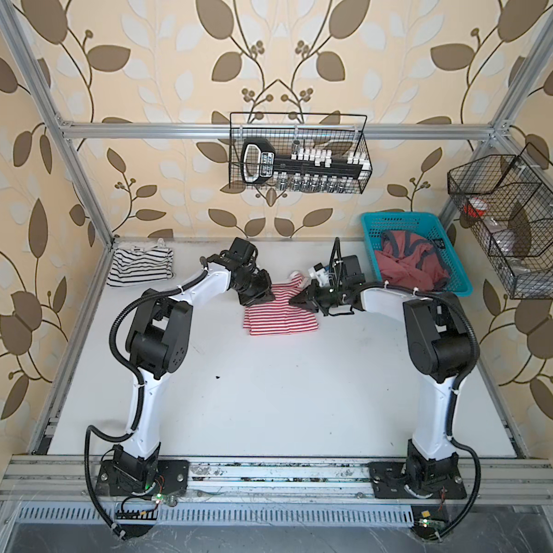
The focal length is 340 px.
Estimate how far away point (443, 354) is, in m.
0.552
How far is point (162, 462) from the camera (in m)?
0.770
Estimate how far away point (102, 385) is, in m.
0.905
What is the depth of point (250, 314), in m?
0.984
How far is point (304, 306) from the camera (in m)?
0.937
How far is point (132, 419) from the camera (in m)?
0.625
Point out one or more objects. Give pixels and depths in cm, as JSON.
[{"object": "black white striped tank top", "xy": [134, 264], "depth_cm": 112.2}, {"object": "black vial rack", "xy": [308, 169], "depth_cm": 84.9}, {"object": "aluminium front rail", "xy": [23, 479], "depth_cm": 76.7}]
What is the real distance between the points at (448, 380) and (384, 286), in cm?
21.7
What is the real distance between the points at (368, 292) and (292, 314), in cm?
28.3
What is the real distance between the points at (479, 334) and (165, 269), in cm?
98.3
